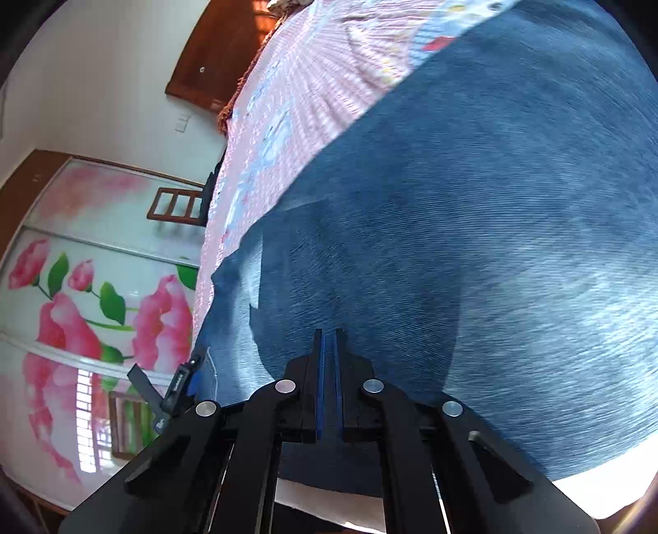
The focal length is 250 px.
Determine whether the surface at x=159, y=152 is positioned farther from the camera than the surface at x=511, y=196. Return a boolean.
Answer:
true
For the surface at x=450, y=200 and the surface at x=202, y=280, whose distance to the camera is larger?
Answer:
the surface at x=202, y=280
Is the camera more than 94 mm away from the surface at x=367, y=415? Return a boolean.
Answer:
false
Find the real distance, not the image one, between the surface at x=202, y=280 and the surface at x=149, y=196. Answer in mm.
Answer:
1731 mm
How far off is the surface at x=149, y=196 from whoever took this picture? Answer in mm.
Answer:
1655 mm
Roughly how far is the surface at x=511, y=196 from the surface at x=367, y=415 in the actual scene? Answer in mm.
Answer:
87 mm
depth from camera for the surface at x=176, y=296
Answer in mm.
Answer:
1449 mm
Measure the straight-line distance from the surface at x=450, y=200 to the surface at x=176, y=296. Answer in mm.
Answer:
1725 mm
